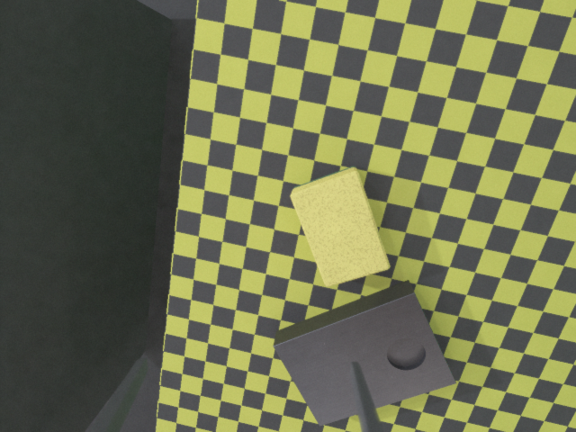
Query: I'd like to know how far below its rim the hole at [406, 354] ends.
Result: Around 0.6 cm
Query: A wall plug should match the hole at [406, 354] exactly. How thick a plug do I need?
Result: Around 3.8 cm
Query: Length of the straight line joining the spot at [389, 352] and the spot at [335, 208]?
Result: Around 16.6 cm
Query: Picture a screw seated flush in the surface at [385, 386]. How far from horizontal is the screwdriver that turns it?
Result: Around 90 degrees
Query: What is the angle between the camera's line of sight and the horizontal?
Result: Around 72 degrees
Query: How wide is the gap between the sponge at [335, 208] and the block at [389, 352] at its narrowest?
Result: Around 3.3 cm
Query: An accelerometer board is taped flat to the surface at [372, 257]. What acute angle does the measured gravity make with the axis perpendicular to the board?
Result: Around 0 degrees
